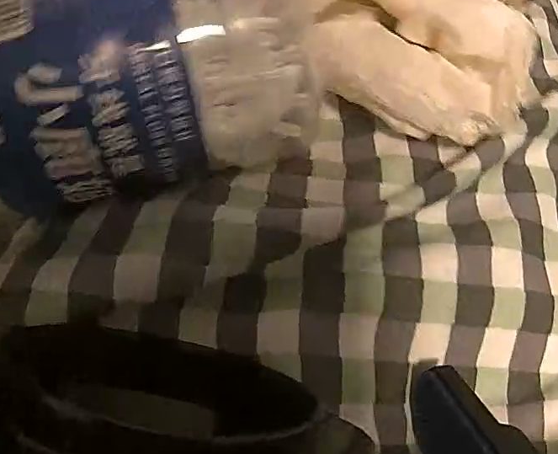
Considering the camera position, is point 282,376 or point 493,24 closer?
point 282,376

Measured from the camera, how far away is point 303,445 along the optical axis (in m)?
0.086

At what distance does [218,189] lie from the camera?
0.124 m

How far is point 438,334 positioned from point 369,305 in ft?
0.058

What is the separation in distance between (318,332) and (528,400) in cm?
5.4

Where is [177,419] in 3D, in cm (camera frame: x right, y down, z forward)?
(-2.0, 3.9, 9.9)

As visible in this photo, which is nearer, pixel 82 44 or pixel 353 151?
pixel 82 44

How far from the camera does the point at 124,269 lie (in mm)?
114

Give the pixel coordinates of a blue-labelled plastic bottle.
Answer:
(107, 89)

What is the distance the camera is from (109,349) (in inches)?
4.01

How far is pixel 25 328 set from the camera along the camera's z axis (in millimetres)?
97

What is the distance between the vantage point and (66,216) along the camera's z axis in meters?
0.115

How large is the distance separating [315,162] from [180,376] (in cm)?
6.6

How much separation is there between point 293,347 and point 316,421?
21mm

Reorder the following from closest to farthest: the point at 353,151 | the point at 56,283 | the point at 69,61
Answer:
the point at 69,61, the point at 56,283, the point at 353,151

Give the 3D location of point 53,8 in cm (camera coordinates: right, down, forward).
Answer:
(-4.3, -4.4, 8.9)

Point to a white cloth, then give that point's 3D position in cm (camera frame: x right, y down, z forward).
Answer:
[417,56], at (3.8, -4.4, 12.9)

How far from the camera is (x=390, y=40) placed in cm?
12.9

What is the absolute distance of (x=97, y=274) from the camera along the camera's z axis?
4.46 inches
